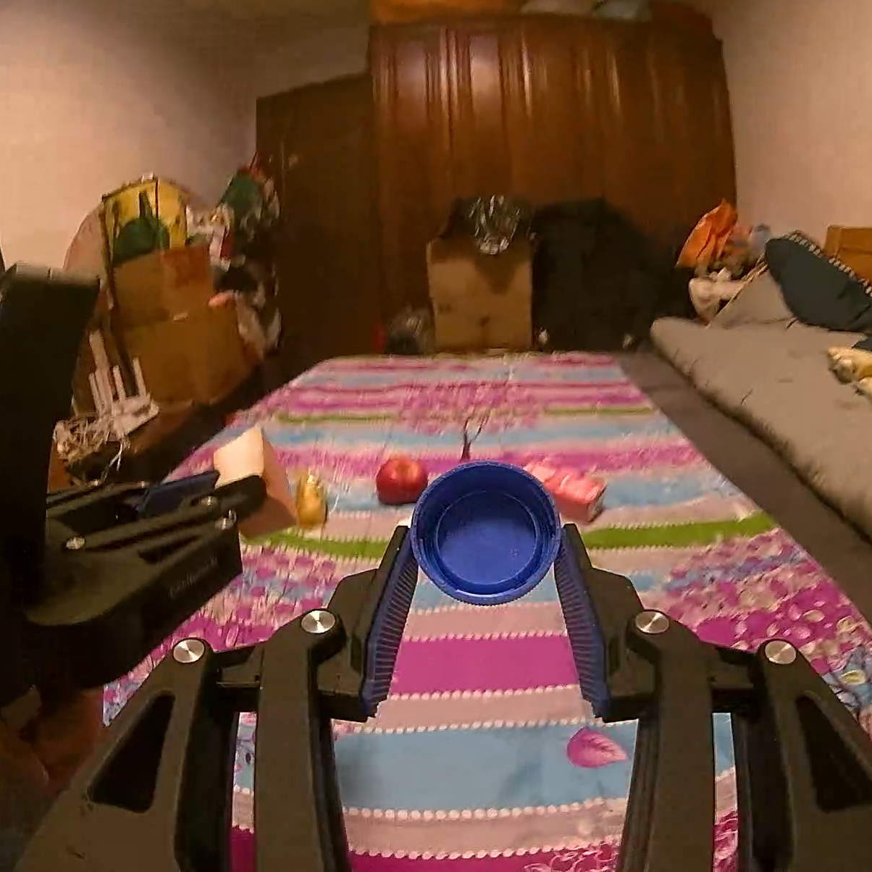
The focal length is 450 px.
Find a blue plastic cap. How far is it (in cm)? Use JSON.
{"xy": [486, 531], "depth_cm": 12.7}
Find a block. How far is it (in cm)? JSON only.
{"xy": [271, 502], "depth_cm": 19.3}
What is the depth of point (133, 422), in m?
1.168
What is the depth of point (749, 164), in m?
1.761
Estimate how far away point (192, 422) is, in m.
1.328
